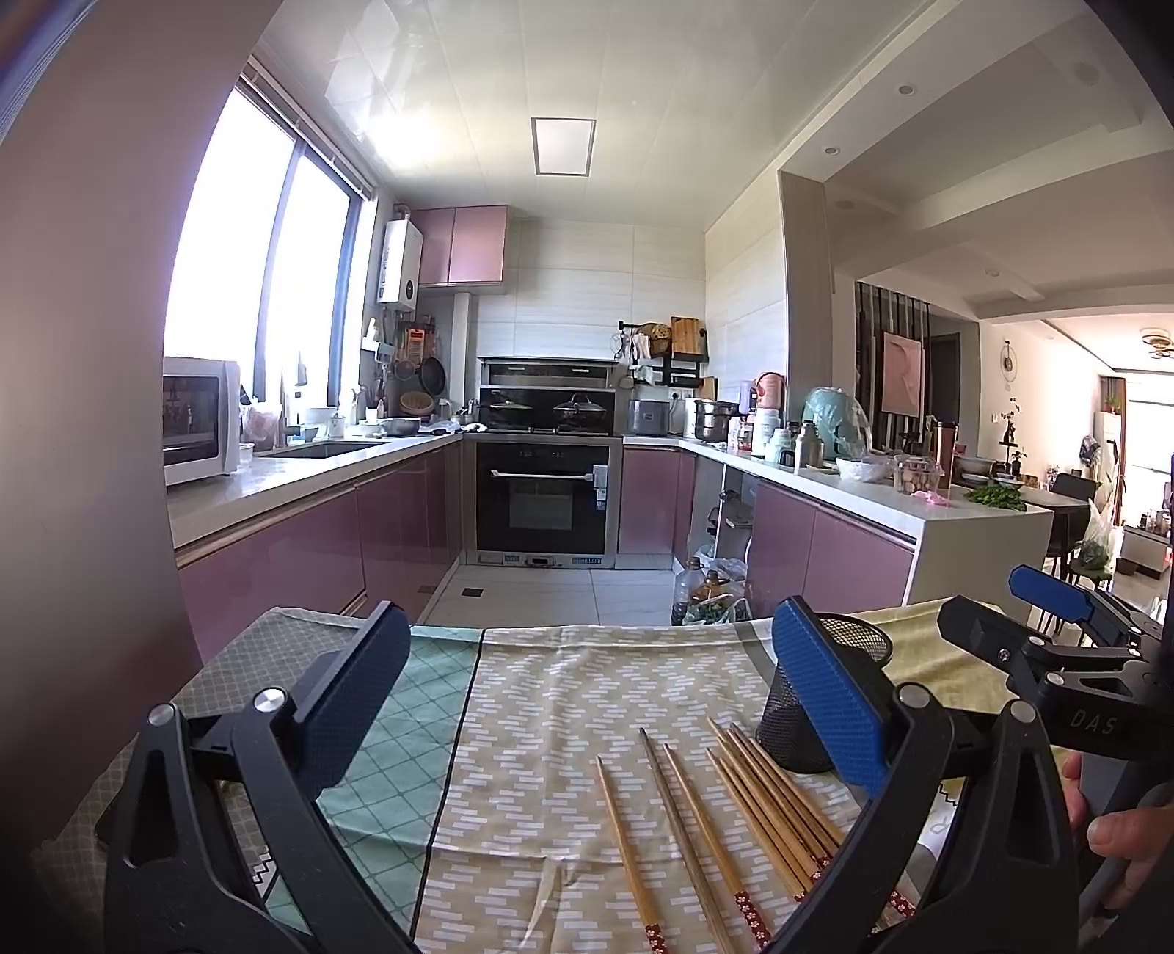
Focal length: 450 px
<question>Give your best guess for how wide the oven seen at (540, 494) is. (in metres)</question>
<answer>0.86 m.</answer>
<question>Roughly how far is the chopstick seen at (674, 820) from the oven seen at (540, 494) in the actual scene (metres)?</question>
<answer>2.34 m.</answer>
<question>Say which is more distant from the camera: the chopstick seen at (674, 820) or the oven seen at (540, 494).</question>
<answer>The oven.</answer>
